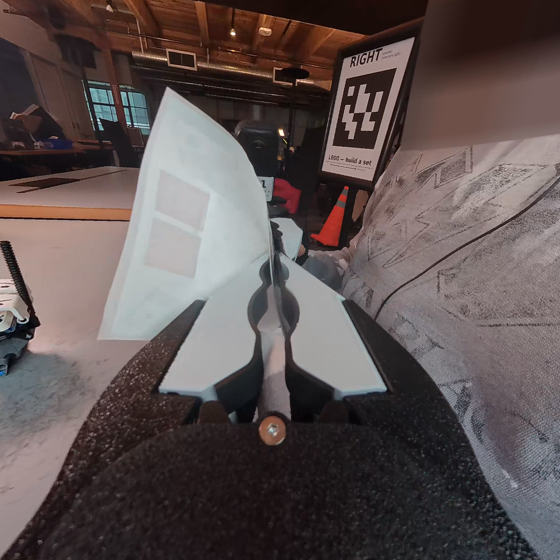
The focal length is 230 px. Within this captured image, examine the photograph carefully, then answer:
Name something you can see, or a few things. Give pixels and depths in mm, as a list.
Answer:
- framed marker sign (366, 112): 567 mm
- sheet (219, 181): 112 mm

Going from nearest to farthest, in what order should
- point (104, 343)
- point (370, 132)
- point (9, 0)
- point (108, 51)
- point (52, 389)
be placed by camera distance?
point (52, 389)
point (104, 343)
point (370, 132)
point (9, 0)
point (108, 51)

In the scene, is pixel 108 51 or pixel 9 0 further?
pixel 108 51

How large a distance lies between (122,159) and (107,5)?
14.049ft

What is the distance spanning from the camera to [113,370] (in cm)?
23.5

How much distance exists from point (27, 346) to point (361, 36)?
6.978 m

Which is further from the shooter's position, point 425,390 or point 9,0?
point 9,0

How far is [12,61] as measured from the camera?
3.433m

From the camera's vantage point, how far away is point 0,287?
0.220 meters

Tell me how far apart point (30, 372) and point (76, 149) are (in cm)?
427.6

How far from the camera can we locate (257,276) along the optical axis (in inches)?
4.39

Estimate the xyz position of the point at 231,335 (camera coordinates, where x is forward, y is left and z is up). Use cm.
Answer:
(8.0, 1.6, -1.9)

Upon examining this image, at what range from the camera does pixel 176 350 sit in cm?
7.5

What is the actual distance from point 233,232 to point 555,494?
20.0cm

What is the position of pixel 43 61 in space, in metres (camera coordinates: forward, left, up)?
(3.843, 3.877, 3.571)

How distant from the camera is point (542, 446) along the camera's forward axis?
0.370ft

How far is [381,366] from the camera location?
0.070 metres

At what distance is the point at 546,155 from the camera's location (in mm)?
148
